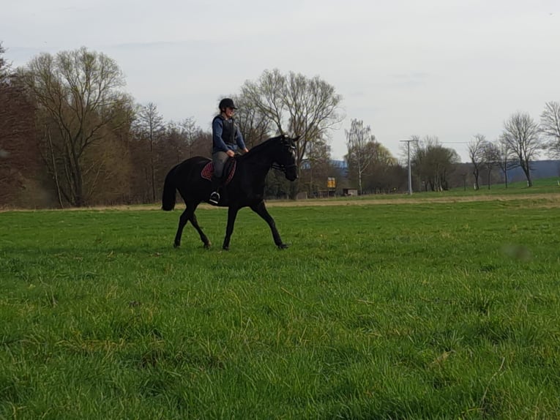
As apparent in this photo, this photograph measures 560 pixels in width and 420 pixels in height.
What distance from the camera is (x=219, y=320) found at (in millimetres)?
4739

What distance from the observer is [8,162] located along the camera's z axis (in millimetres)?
43767

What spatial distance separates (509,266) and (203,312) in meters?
5.08

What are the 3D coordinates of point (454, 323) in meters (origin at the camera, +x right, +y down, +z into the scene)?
(1.56, 1.01, 4.51)

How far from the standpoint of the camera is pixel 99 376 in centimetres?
347

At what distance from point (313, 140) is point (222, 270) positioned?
63782 millimetres

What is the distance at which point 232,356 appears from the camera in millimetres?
3787

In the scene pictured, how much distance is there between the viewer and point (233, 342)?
13.5 feet

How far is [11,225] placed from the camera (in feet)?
80.6

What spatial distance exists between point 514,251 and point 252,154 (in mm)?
5713

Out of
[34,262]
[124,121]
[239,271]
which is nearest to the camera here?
[239,271]

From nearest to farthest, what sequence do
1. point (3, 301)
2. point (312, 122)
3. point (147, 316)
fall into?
point (147, 316) < point (3, 301) < point (312, 122)

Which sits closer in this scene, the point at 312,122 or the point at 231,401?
the point at 231,401

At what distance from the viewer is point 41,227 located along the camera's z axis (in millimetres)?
23149

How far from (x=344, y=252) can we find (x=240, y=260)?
2.23 meters

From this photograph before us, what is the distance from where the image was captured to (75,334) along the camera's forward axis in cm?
440

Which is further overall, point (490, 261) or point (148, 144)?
point (148, 144)

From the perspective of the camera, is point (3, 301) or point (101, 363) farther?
point (3, 301)

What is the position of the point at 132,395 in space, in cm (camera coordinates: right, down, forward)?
(-92, 116, 318)

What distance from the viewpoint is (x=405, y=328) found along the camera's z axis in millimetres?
4386

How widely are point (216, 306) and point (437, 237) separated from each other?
889cm

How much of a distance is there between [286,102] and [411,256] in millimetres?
62928

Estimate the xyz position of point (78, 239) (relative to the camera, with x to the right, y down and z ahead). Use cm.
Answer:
(-609, 90, 1536)
